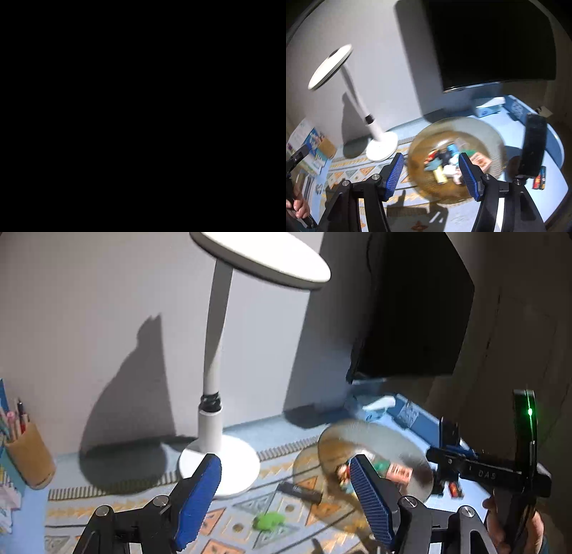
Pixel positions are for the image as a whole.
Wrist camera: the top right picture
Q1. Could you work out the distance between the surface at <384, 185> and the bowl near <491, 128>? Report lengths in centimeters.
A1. 31.5 centimeters

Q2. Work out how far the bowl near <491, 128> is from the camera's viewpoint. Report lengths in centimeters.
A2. 29.3 centimeters

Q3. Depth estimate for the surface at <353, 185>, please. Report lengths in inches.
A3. 2.5 inches

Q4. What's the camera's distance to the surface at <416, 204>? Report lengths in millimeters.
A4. 238 millimeters

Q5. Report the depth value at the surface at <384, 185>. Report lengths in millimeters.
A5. 69 millimeters

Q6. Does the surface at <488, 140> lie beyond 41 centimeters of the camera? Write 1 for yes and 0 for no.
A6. 0

